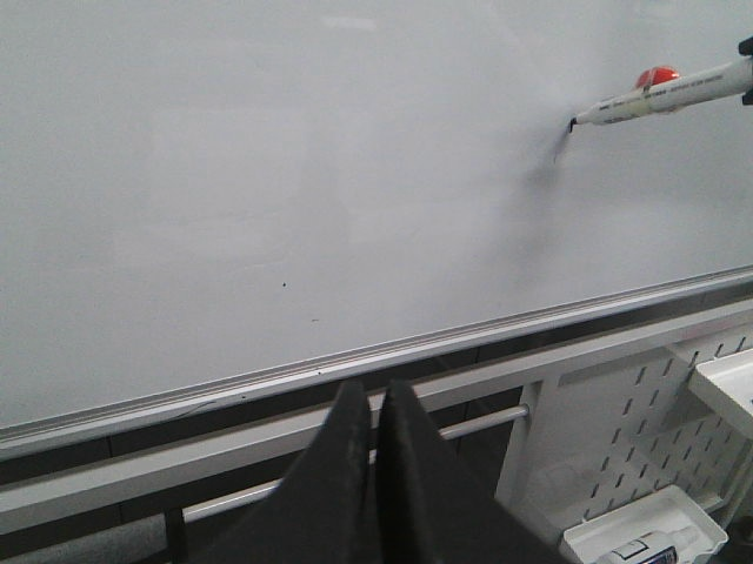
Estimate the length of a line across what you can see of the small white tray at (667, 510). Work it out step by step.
Actual span ≈ 17.4 cm
Opposite edges: (580, 524), (717, 524)
Span in the image = 717 − 580 = 137 px
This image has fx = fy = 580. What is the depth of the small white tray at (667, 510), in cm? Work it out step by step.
Depth = focal length × actual span / span in the image = 580 × 17.4 / 137 = 73.7 cm
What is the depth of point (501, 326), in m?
0.44
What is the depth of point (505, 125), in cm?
35.0
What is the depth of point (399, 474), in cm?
8.4
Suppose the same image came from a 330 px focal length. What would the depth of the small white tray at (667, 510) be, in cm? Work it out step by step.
Depth = focal length × actual span / span in the image = 330 × 17.4 / 137 = 41.9 cm
